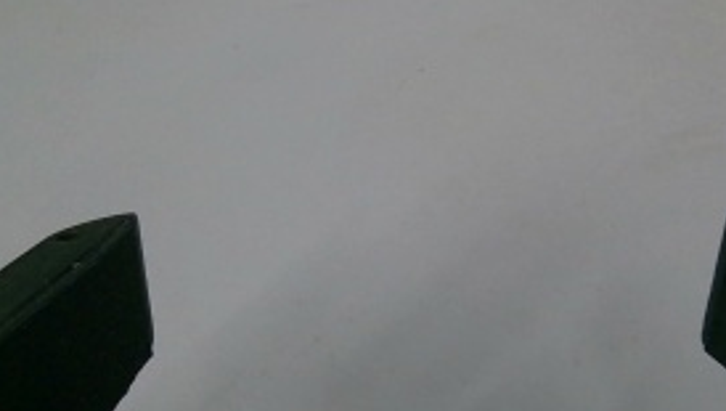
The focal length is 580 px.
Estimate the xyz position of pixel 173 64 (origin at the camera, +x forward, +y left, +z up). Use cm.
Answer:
(24.8, 8.0, 5.9)

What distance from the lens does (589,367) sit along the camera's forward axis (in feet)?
0.470

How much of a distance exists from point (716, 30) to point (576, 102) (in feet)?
0.184

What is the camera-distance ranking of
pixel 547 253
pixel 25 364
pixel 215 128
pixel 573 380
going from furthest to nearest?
pixel 215 128 > pixel 547 253 > pixel 573 380 > pixel 25 364

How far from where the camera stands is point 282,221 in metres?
0.190

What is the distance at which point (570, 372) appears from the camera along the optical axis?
144 millimetres

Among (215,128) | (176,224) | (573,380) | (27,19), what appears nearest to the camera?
(573,380)

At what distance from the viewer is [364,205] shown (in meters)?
0.186

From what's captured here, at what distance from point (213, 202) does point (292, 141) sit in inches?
1.38

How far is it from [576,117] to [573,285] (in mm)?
60

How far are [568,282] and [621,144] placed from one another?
5.1cm

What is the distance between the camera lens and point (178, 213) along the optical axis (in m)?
0.202

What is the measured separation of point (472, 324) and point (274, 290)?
0.201 feet

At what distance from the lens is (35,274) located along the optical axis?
0.074m

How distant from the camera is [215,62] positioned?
0.242 m

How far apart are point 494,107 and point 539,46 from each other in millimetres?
32

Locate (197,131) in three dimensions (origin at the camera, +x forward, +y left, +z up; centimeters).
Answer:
(22.3, 6.3, 2.8)

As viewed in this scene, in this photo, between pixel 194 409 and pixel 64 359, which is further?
pixel 194 409

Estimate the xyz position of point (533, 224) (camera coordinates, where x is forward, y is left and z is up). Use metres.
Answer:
(0.169, -0.051, -0.006)

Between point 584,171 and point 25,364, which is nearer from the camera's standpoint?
point 25,364

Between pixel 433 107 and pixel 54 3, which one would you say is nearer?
pixel 433 107

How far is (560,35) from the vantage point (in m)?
0.207

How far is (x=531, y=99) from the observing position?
194mm
